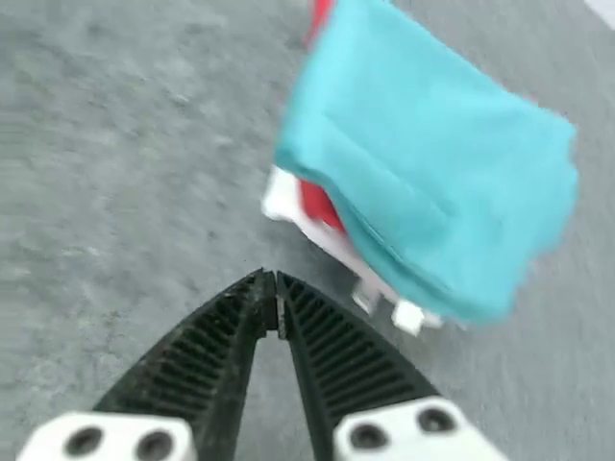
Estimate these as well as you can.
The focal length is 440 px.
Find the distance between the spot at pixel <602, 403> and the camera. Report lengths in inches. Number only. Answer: 14.6
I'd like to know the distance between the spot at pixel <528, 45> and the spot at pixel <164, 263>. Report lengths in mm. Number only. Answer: 352
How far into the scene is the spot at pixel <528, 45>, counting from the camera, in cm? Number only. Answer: 37.7
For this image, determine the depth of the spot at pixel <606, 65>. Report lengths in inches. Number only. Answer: 17.0
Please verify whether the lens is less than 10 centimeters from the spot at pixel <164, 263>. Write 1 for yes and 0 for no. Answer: 0
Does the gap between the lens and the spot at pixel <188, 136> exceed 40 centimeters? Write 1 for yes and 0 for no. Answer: 0
